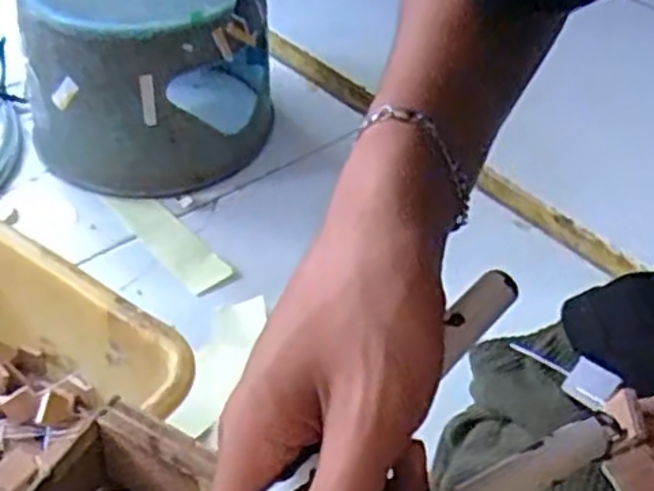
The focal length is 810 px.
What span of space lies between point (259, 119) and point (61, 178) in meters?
0.198

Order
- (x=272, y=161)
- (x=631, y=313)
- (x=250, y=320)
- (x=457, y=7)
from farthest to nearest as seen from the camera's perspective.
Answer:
(x=272, y=161)
(x=250, y=320)
(x=631, y=313)
(x=457, y=7)

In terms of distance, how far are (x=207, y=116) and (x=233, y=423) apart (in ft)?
1.672

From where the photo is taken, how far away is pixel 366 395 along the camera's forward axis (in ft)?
0.800

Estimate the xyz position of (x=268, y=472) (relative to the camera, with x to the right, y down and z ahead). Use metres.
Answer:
(-0.019, 0.072, 0.254)

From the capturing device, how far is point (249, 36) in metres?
0.717

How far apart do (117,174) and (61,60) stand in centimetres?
11.6

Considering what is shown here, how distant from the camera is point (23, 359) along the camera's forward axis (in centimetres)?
56.3

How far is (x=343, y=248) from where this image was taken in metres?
0.263

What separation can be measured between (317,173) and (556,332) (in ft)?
1.311

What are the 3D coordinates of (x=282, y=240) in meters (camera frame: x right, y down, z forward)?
(-0.042, -0.005, 0.719)

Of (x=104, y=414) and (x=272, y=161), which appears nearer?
(x=104, y=414)

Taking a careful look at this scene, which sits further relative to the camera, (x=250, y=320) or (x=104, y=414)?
(x=250, y=320)

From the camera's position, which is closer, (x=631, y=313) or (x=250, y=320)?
(x=631, y=313)

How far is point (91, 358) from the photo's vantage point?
52.8cm

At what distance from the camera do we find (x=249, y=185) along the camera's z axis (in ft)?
2.550

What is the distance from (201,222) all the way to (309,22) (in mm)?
332

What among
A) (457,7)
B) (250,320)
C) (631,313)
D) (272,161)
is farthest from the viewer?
(272,161)

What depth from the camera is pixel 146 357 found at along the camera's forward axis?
504mm

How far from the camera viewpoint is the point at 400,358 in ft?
0.813

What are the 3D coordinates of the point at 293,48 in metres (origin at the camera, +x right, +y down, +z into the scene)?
(-0.041, -0.219, 0.907)

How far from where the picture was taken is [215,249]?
0.702 m

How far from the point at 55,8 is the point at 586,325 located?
1.572ft
